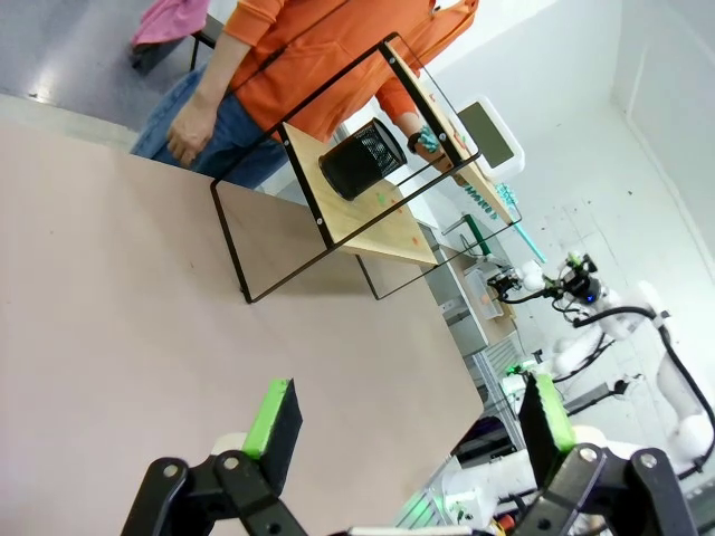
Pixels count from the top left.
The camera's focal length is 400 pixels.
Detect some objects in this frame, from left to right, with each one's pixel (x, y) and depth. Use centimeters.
1. pink cloth: [165, 20], 155.7 cm
2. black mesh pen holder: [371, 153], 54.8 cm
3. wooden shelf with black frame: [380, 222], 65.5 cm
4. clear plastic bin: [475, 279], 223.3 cm
5. white monitor: [483, 128], 57.9 cm

